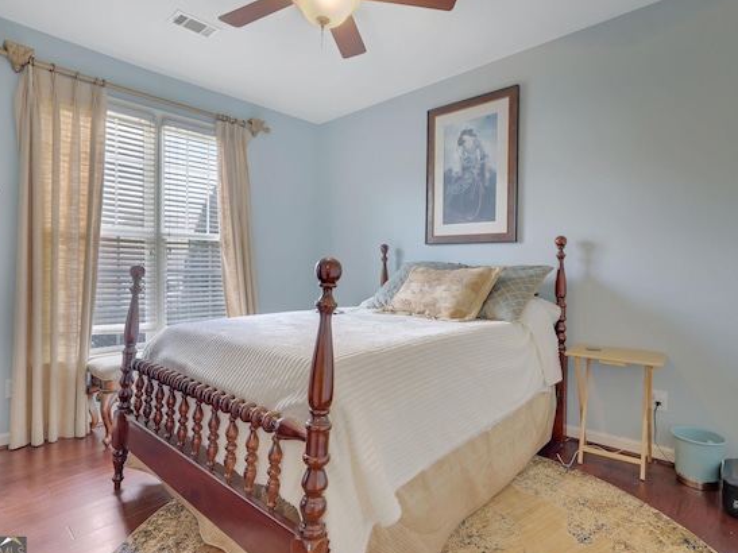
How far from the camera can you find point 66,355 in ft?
8.88

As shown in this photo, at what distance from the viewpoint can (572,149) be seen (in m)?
2.69

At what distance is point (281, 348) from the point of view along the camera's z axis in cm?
150

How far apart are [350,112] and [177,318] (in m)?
2.51

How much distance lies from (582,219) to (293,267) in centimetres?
264

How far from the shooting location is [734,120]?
2.15 metres

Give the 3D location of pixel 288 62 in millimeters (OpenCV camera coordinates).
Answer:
(-604, -1597, 3090)

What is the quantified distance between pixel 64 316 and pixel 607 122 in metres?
3.68

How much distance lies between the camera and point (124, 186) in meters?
3.08

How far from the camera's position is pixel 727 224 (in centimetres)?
217

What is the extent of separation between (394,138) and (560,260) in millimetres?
1856

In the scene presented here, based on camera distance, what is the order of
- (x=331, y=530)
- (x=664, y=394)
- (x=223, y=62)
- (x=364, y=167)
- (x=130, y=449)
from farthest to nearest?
(x=364, y=167)
(x=223, y=62)
(x=664, y=394)
(x=130, y=449)
(x=331, y=530)

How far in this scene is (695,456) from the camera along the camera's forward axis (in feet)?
6.82

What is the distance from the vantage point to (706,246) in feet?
7.30

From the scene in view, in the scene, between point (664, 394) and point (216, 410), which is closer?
point (216, 410)

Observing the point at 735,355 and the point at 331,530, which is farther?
the point at 735,355

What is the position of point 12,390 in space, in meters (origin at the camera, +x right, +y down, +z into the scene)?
(-2.18, 0.70, 2.54)

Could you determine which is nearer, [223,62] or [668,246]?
[668,246]

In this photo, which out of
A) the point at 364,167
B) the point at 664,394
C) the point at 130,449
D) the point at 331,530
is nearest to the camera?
the point at 331,530

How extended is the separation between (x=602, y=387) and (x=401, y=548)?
1836mm

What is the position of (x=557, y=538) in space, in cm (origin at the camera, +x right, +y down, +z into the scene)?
(77, 107, 168)

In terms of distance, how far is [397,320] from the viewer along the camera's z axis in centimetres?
238

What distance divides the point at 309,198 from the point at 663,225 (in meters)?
3.10
